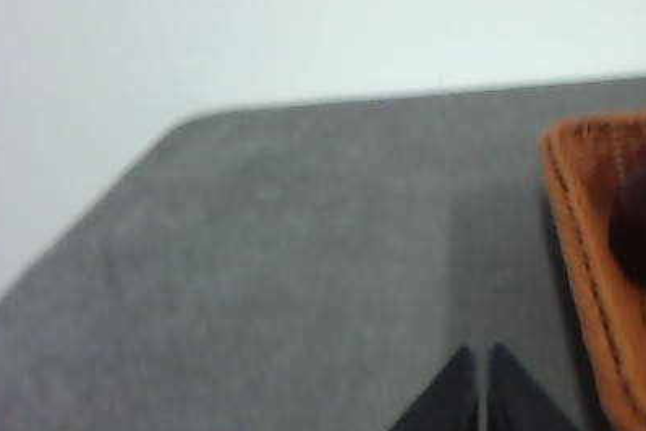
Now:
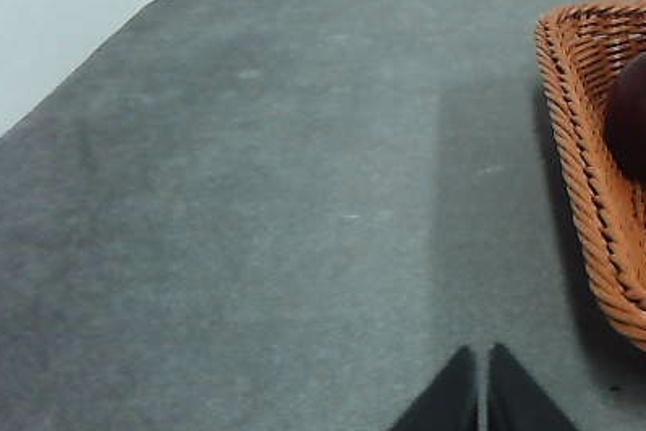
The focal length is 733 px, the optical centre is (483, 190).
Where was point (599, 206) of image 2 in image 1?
[606, 323]
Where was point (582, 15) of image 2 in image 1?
[583, 130]
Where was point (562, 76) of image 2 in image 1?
[566, 191]
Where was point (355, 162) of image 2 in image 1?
[371, 277]
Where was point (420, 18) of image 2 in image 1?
[430, 131]
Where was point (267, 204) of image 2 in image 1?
[287, 323]
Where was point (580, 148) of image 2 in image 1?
[586, 261]
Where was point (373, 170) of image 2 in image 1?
[388, 285]
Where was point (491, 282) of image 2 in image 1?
hidden
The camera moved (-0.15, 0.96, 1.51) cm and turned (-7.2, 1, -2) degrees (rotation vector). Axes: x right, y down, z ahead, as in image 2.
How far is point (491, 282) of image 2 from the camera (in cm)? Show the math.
Match in image 1: hidden, so can't triangulate
Depth by eye ~ 32.1 cm
